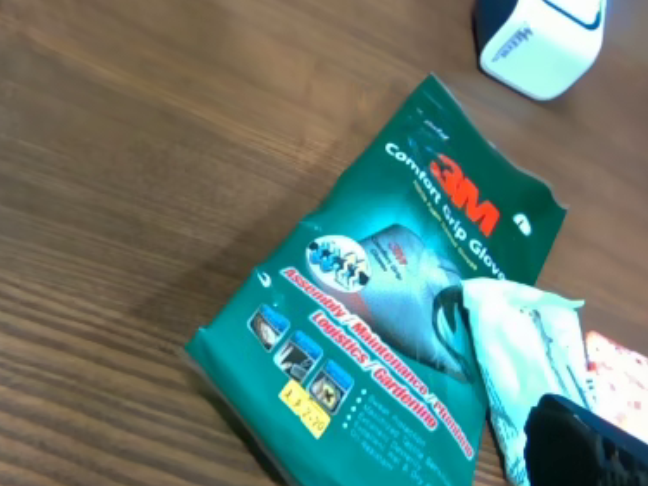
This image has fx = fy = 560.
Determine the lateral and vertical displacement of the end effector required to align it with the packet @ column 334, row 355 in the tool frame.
0.039 m right and 0.077 m down
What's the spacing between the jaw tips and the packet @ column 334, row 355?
about 0.143 m
